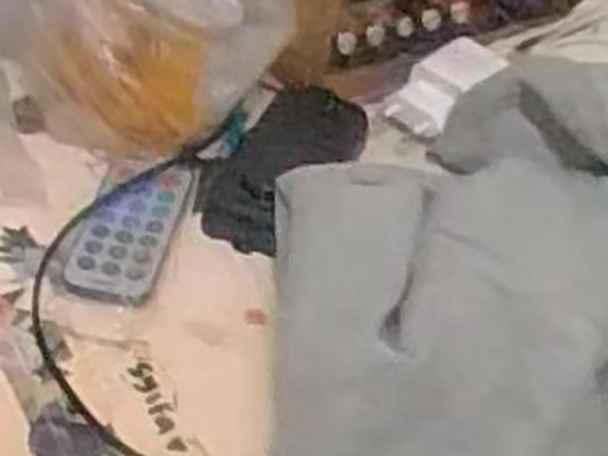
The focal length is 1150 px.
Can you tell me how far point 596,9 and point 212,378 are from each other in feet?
1.135

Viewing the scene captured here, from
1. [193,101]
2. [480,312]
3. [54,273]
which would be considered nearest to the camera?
[480,312]

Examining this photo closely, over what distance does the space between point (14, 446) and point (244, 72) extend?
208 millimetres

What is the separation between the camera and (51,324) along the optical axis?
0.464 m

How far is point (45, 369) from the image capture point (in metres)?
0.447

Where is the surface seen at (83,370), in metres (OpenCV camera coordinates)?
(-0.087, 0.057, 0.449)

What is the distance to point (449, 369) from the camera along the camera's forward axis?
1.350 ft

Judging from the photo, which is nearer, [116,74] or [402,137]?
[116,74]

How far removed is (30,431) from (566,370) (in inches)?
7.64

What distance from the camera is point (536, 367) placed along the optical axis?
417 millimetres

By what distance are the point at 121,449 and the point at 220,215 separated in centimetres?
12.8

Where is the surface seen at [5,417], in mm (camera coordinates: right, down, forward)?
(-113, 72, 429)

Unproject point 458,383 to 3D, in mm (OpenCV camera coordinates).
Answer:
(52, 54, 411)

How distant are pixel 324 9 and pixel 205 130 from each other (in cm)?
9.2

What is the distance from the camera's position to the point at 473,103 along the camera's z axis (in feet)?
1.782

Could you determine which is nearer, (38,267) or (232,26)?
(38,267)

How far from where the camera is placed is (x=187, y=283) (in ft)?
1.620

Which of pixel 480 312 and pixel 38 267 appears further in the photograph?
pixel 38 267

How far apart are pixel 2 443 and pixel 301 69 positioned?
0.250 m

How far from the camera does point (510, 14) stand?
61.7cm

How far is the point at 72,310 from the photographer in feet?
1.541

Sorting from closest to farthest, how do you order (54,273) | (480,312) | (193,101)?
(480,312)
(54,273)
(193,101)

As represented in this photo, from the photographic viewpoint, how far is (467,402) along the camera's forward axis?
409mm
